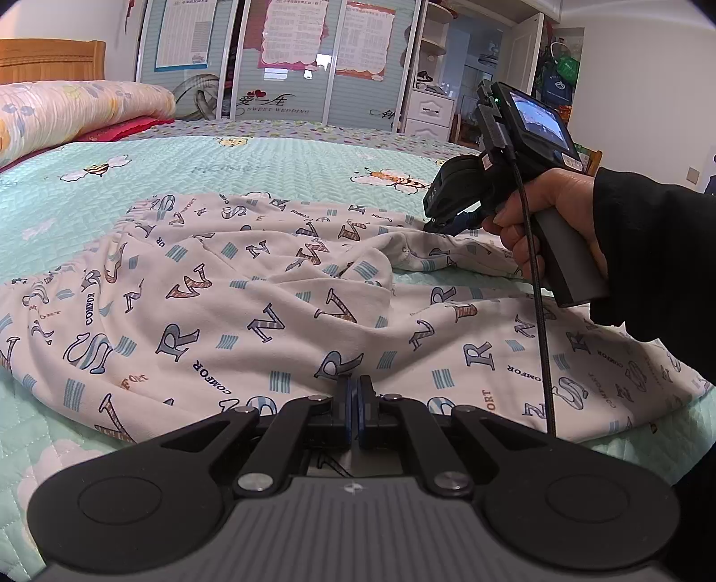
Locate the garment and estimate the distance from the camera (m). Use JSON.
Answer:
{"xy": [269, 314], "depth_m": 0.170}

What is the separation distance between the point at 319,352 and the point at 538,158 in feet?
0.60

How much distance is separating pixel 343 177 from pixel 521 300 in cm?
37.7

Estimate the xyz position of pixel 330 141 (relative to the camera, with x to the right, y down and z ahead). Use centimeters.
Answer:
(-6.8, -49.7, 93.1)

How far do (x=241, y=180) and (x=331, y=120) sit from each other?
210.8 cm

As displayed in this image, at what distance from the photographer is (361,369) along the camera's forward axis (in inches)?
6.25

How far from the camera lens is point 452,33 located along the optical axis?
232.2cm

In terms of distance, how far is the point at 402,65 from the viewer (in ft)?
6.65

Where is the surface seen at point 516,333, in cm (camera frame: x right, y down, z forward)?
(10.6, 1.9, 19.7)

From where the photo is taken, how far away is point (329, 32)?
178.1 cm

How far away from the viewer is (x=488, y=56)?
2.51 metres

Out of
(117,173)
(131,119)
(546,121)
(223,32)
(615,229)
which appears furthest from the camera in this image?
(223,32)

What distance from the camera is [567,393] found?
6.28 inches

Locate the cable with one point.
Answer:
(539, 323)

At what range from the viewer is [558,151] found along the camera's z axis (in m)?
0.18

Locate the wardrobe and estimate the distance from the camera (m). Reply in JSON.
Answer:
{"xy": [291, 90], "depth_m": 2.003}

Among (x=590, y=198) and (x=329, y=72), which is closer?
(x=590, y=198)

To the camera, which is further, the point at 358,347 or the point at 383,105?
the point at 383,105

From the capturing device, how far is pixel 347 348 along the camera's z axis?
0.16 m

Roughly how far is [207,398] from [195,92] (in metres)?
2.57
